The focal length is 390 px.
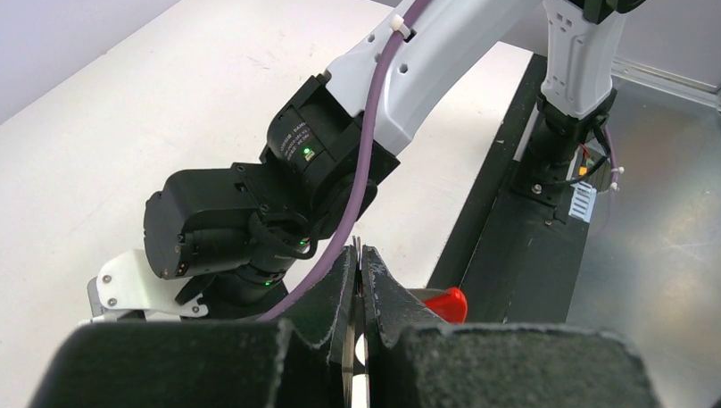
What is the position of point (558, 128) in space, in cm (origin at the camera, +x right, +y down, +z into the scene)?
(27.0, -10.3, 52.2)

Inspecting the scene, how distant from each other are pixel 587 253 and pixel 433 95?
389 millimetres

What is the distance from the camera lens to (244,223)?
0.838ft

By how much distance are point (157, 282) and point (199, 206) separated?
0.103m

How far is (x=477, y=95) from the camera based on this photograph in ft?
2.183

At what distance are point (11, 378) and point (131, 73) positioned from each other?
50.2 centimetres

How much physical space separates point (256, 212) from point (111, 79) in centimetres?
60.8

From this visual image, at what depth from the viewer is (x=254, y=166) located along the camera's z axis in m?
0.277

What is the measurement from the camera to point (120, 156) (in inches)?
23.08

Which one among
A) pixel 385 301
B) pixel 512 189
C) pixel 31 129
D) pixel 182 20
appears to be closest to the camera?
pixel 385 301

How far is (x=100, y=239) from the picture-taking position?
1.673 ft

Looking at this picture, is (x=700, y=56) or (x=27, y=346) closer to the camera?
(x=27, y=346)

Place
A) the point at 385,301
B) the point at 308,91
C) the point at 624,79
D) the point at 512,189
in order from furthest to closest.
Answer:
the point at 624,79, the point at 512,189, the point at 308,91, the point at 385,301

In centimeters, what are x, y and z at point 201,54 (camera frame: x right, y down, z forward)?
(-29.6, -27.9, 72.2)

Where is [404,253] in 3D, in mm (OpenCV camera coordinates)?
(58, 65, 503)

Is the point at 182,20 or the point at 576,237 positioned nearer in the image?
the point at 576,237

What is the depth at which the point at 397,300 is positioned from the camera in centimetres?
9.1

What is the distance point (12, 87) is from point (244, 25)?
1.294 ft

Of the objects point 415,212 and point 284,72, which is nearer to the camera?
point 415,212

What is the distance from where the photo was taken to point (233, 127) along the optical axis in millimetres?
623

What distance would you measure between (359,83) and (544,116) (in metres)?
0.388

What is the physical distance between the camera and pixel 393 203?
54.6 centimetres

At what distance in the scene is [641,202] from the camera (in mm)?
553
